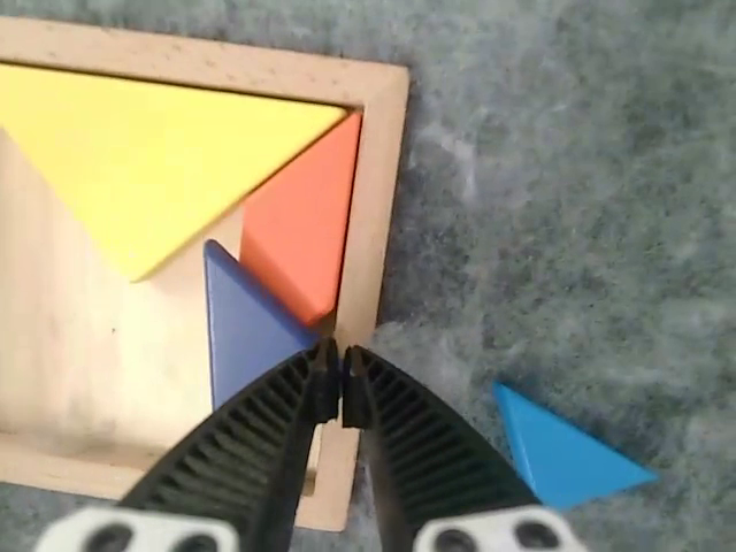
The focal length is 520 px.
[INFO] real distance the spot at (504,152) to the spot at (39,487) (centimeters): 15.3
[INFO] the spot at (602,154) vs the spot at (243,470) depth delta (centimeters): 4.4
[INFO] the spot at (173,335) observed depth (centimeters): 14.0
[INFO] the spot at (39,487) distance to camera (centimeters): 14.2
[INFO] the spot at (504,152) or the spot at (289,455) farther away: spot at (504,152)
